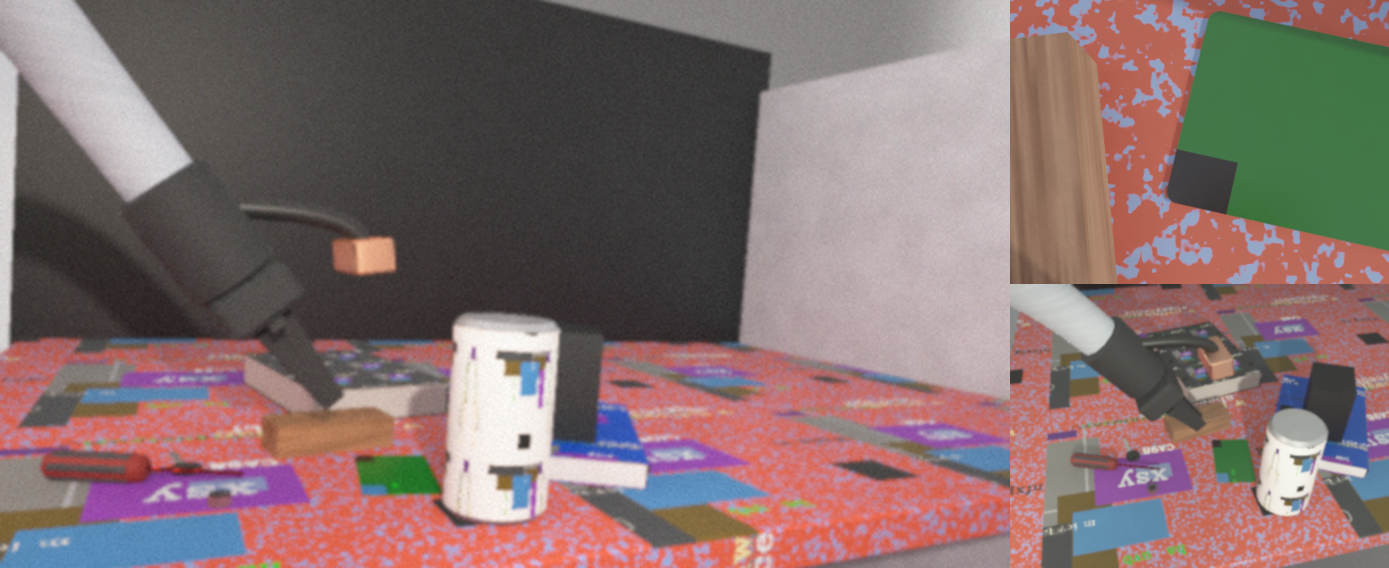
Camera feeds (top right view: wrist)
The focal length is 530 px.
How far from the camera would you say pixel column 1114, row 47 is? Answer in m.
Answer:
0.148 m
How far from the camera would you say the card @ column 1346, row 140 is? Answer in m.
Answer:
0.138 m
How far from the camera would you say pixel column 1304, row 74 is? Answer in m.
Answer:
0.142 m
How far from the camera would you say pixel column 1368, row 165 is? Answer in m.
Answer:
0.136 m
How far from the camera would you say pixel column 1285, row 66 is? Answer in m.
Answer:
0.142 m
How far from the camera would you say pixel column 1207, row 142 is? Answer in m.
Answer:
0.141 m
